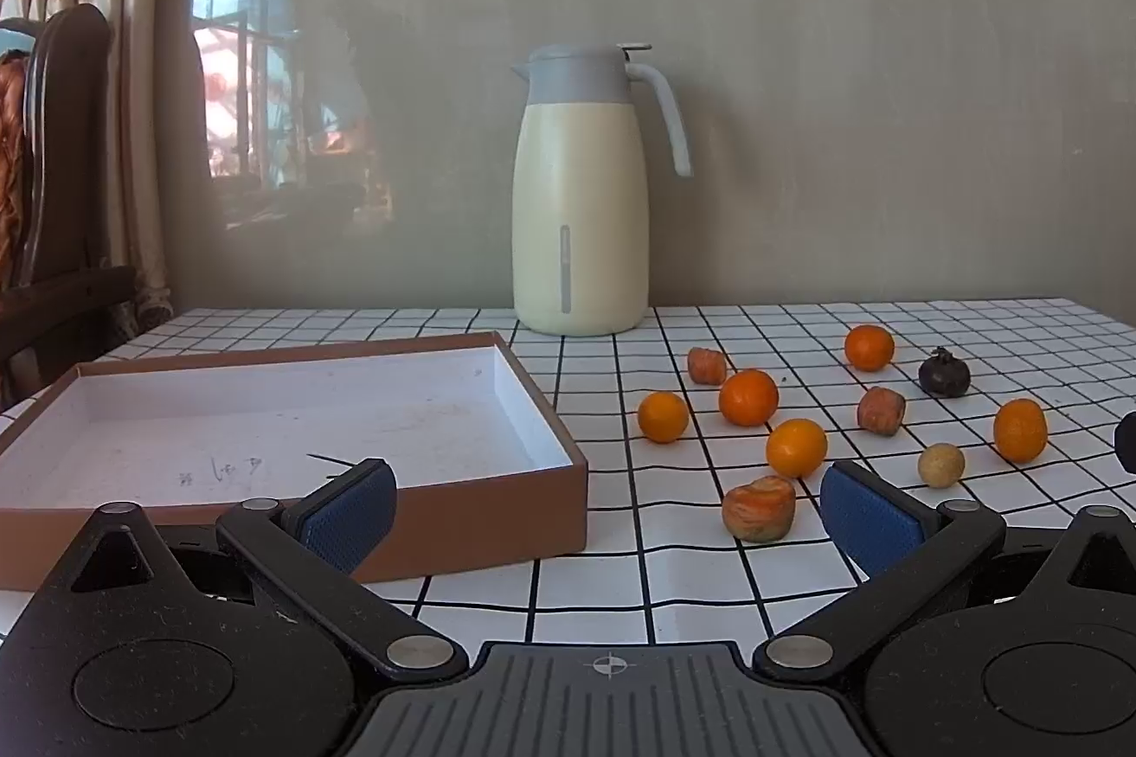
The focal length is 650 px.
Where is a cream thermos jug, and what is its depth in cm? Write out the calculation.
Pixel: (579, 217)
Edge pixels: (601, 45), (601, 334)
Apparent span = 334 − 45 = 289 px
True span ≈ 27.4 cm
Distance from the camera = focal length × true span / apparent span = 650 × 27.4 / 289 = 61.6 cm
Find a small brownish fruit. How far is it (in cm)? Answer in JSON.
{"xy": [757, 510], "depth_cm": 29.1}
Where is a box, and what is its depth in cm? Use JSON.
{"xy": [180, 436], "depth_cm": 37.1}
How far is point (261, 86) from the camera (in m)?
0.691
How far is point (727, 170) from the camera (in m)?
0.730
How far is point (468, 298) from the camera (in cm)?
75.6
